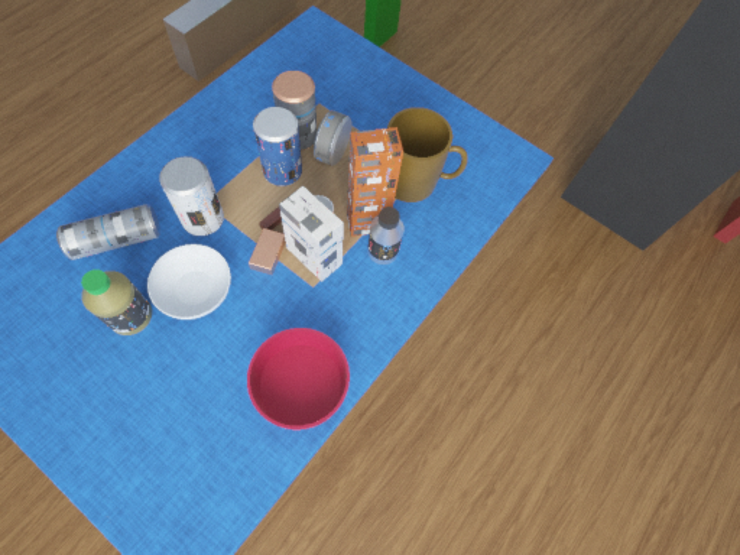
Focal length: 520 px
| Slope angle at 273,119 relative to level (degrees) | 0 |
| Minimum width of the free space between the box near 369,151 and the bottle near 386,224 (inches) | 0.3 |
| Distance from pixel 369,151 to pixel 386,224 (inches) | 4.5 |
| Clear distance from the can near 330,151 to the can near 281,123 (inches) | 0.8 |
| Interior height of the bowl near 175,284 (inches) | 1.1 |
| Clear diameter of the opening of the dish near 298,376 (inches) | 5.0 |
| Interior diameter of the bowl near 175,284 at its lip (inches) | 4.5 |
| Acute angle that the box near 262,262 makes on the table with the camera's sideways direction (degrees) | 74 |
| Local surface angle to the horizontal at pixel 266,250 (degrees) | 0 |
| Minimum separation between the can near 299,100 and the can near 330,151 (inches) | 0.8 |
